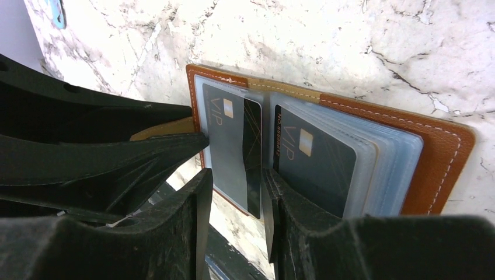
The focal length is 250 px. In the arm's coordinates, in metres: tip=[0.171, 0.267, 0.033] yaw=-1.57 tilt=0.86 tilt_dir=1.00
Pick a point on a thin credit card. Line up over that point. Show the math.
Thin credit card: at (313, 158)
Spot straight below the gripper: (251, 165)
Offset right in the image ≈ 0.045 m
Offset up in the image ≈ 0.026 m
Image right, in the arm's axes = (cos(yaw), sin(yaw)) = (cos(-1.57), sin(-1.57)) = (0.001, -1.000)
Image up, in the arm's axes = (-sin(yaw), cos(yaw)) = (1.000, 0.001)
Move = offset right · image right + offset up · image up = 0.045 · (0.001, -1.000) + 0.026 · (1.000, 0.001) = (0.026, -0.045) m
Target = tip + move = (0.171, 0.267) + (0.026, -0.045) = (0.197, 0.222) m
Length of the move = √(0.026² + (-0.045)²) = 0.052 m
Lined up before moving (within 0.02 m)? 0.052 ≥ 0.02, so no
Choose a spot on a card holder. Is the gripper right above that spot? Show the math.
Card holder: at (448, 136)
Spot straight below the gripper: (251, 165)
Offset right in the image ≈ 0.088 m
Offset up in the image ≈ 0.045 m
Image right, in the arm's axes = (cos(yaw), sin(yaw)) = (cos(-1.57), sin(-1.57)) = (0.001, -1.000)
Image up, in the arm's axes = (-sin(yaw), cos(yaw)) = (1.000, 0.001)
Move = offset right · image right + offset up · image up = 0.088 · (0.001, -1.000) + 0.045 · (1.000, 0.001) = (0.045, -0.088) m
Target = tip + move = (0.171, 0.267) + (0.045, -0.088) = (0.216, 0.179) m
Length of the move = √(0.045² + (-0.088)²) = 0.099 m
Lined up (within 0.02 m)? 0.099 ≥ 0.02, so no
